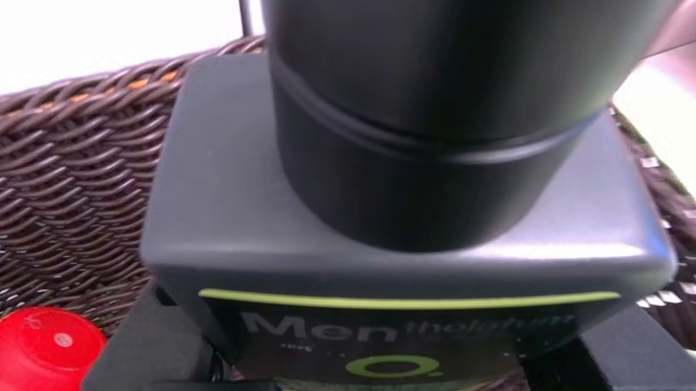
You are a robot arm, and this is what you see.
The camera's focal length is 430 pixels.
Question: how far away is the black Mentholatum bottle at 406,265 from the camera in this shot
(in cm) Digits only.
Answer: 6.8

Question: Can you tell how far point 563,217 is from the camera (cm)? Digits only.
Answer: 7.1

Question: am i right that point 211,198 is further from camera than point 464,368
Answer: no

Question: Is point 672,80 at less than 10 centimetres from the camera?
Answer: no

Question: So how far away from us is point 487,48 in this picture (cm)? Digits only.
Answer: 4.4

